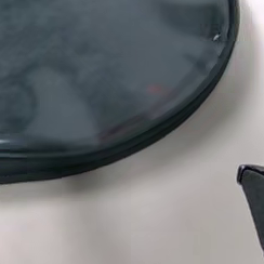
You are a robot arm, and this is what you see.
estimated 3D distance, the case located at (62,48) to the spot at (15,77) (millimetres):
29
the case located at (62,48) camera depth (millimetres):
209
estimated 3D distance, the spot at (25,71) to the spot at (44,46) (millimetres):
17
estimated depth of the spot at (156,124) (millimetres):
198
